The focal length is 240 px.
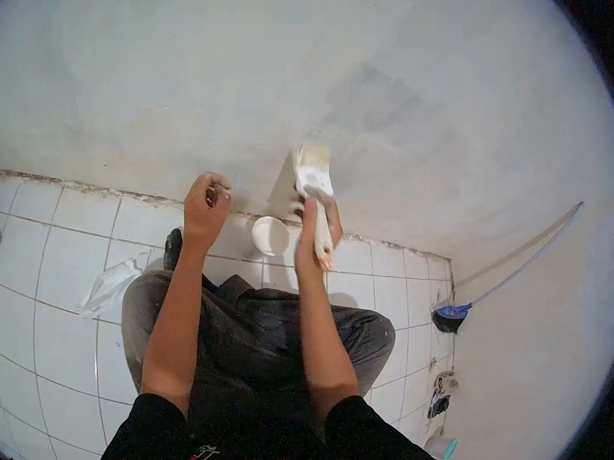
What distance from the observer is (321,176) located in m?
0.384

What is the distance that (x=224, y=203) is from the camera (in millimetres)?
350

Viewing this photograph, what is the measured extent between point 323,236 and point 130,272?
0.432m

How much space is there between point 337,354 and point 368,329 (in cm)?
17.7

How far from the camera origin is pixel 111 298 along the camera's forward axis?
14.76 inches

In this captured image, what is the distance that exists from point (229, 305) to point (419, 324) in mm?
809

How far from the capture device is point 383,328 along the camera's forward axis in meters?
0.496

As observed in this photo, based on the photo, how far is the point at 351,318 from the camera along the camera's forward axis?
1.633ft

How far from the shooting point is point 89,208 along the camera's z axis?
1.313 ft

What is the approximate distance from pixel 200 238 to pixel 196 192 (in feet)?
0.238

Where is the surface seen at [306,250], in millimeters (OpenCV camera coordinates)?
(0, 31, 347)

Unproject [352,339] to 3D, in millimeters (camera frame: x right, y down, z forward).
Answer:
(103, 234, 463)

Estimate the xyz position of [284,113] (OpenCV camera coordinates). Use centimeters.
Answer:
(-3.0, -17.9, 33.0)

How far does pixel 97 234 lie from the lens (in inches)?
15.90

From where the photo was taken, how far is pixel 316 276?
35.2 cm

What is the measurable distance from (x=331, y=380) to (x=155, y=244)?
1.585 ft

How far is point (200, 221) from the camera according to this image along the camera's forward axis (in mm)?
328

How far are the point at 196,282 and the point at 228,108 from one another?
277mm

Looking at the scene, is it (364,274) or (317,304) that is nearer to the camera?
(317,304)
